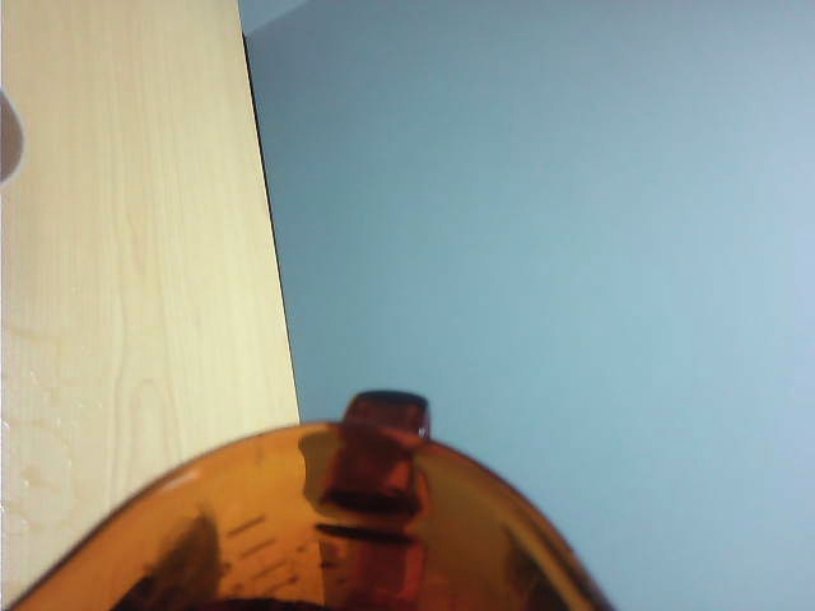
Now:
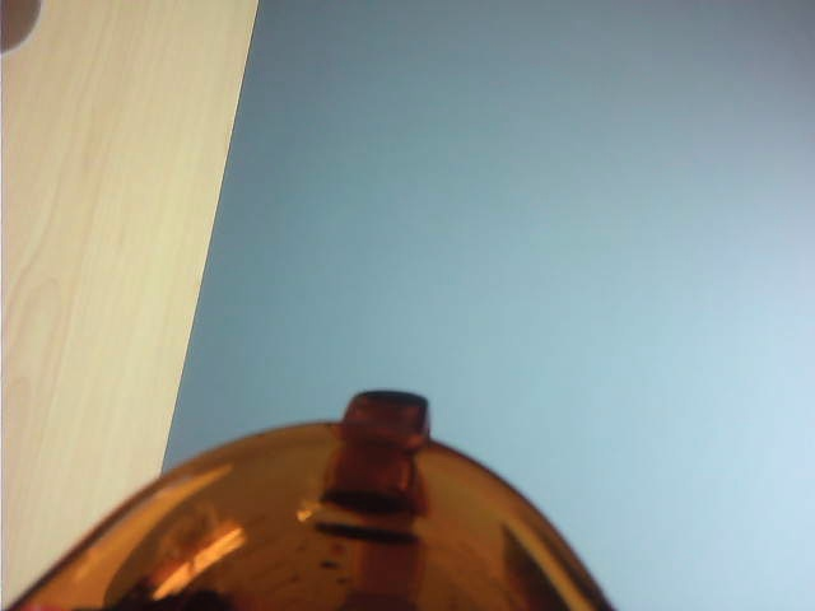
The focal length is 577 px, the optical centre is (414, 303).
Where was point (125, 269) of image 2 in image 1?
[211, 349]
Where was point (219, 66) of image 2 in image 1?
[233, 141]
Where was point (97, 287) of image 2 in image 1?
[191, 373]
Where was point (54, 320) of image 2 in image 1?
[161, 414]
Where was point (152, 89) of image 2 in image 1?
[177, 182]
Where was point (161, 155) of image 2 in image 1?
[207, 238]
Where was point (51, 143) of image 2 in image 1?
[102, 259]
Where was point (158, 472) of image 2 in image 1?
hidden
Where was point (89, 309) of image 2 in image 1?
[191, 395]
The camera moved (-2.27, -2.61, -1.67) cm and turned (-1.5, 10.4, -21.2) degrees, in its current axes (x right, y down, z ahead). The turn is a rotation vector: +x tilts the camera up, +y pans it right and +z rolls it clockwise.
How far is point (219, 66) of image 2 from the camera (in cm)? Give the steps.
Same point in image 1: (233, 141)
Lens distortion: small
Corrected for the turn = (233, 141) rotated by (1.5, -10.4, 21.2) degrees = (192, 34)
Shift in y = 34 − 66 = -32 px
Pixels from centre = 34 − 303 = -269 px
Depth = (focal length × move down − pixels from centre × move ahead) ÷ shift = (577 × (-2.61) − (-269) × (-1.67)) ÷ (-32) = (-1505.97 − 449.23) ÷ (-32) = -1955.2 ÷ (-32) = 61.1 cm
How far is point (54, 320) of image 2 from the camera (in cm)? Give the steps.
Same point in image 1: (161, 414)
Lens distortion: small
Corrected for the turn = (161, 414) rotated by (1.5, -10.4, 21.2) degrees = (3, 280)
Shift in x = 3 − 54 = -51 px
Pixels from centre = 3 − 414 = -411 px
Depth = (focal length × move right − pixels from centre × move ahead) ÷ shift = (577 × (-2.27) − (-411) × (-1.67)) ÷ (-51) = (-1309.79 − 686.37) ÷ (-51) = -1996.16 ÷ (-51) = 39.1 cm
